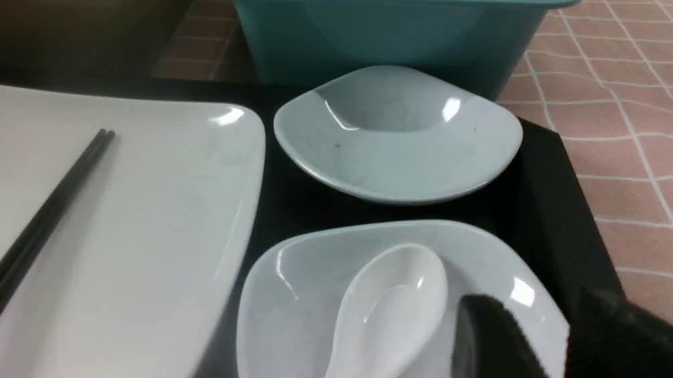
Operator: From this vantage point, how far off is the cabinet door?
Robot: Cabinet door not visible
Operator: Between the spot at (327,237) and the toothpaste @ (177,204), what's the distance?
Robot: Not in the image
Operator: Point to the spoon, then give the depth in millimeters.
Robot: (386,309), 285 mm
Operator: i need the depth for the spot at (61,214)
Robot: 324 mm
Operator: camera to the spot at (592,198) distance pls
Robot: 366 mm
